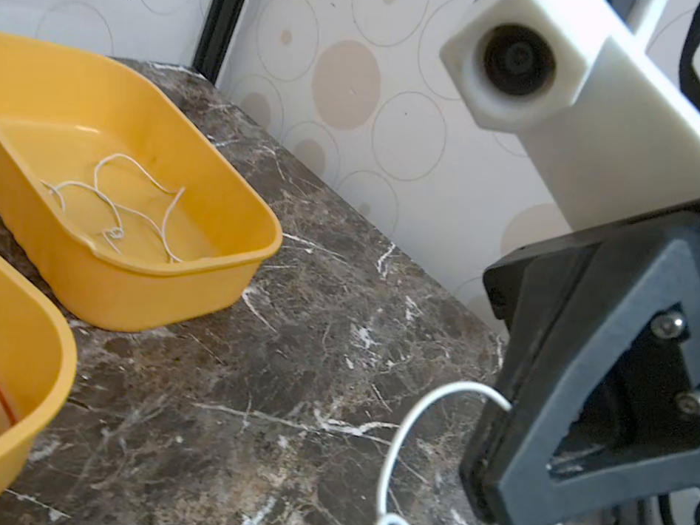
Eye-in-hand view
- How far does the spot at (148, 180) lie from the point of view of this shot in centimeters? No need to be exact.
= 45
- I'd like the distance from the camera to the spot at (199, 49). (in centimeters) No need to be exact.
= 77
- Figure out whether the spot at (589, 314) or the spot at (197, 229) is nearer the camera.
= spot at (589, 314)
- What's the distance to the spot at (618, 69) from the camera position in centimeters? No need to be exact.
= 14
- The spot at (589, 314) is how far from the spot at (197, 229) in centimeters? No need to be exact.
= 35
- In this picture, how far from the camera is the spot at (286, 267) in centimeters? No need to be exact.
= 47
